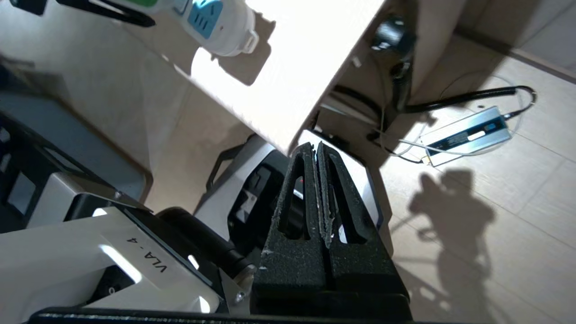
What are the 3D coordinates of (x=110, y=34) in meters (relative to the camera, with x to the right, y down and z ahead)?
(-0.858, -0.613, 1.400)

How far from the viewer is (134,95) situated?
1358mm

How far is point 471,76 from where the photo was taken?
852mm

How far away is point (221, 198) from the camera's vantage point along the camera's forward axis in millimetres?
874

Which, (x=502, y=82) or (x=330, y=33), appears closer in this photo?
(x=330, y=33)

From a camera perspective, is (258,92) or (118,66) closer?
(258,92)

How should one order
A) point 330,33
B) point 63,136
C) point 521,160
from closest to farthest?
1. point 330,33
2. point 521,160
3. point 63,136

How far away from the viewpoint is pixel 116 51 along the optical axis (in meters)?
1.387

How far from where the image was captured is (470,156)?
2.804 feet

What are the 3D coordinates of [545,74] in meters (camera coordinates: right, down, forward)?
(0.690, -0.231, 0.765)

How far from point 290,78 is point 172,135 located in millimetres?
1124

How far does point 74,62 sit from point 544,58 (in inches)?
76.02

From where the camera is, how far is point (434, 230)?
0.912 m

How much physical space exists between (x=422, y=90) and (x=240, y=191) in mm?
647

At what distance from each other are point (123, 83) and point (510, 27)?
1.482m

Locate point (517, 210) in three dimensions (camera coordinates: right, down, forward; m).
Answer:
(0.655, 0.141, 0.814)

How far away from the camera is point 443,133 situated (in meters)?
0.878

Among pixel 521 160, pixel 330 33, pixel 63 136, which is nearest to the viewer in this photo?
pixel 330 33

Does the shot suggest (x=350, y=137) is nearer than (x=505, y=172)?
No

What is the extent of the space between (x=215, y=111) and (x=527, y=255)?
1.145m

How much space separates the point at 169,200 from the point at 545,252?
1356 millimetres

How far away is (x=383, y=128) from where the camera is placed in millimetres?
953

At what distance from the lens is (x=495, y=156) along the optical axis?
32.46 inches
